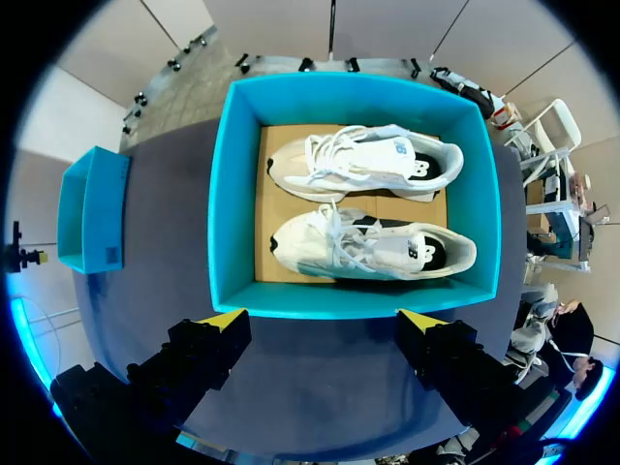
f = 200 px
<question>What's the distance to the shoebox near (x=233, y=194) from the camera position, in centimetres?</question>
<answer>24.8 centimetres</answer>
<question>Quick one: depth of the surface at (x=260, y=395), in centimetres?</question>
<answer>34.4 centimetres</answer>
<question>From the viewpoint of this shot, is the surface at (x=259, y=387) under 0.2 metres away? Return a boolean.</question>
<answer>False</answer>
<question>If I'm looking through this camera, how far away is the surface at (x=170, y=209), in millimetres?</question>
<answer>339 millimetres</answer>
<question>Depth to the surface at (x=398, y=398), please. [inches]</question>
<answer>13.6 inches</answer>
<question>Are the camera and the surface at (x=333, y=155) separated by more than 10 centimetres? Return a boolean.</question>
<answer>True</answer>
